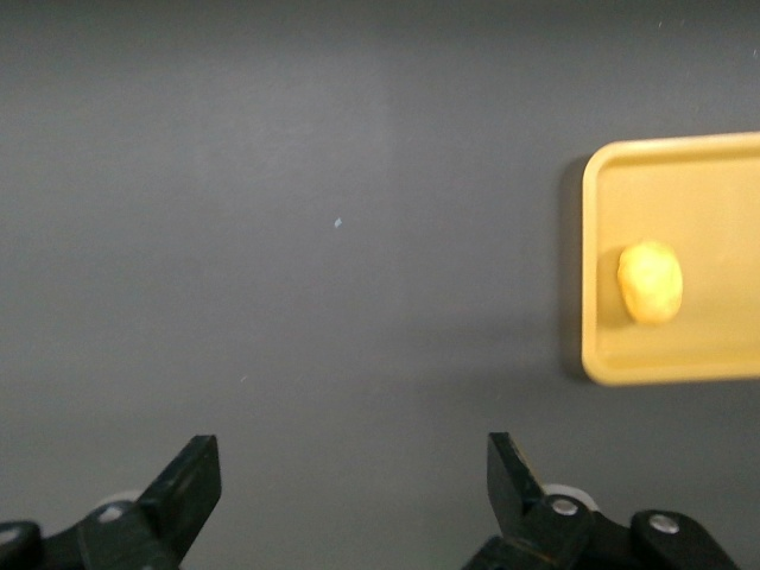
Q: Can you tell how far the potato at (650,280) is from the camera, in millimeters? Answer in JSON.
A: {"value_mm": 469}
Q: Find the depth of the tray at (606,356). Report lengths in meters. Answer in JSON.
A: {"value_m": 0.539}
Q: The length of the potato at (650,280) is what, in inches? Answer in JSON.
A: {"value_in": 3.4}
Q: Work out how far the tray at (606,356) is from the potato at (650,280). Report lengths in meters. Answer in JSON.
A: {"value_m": 0.113}
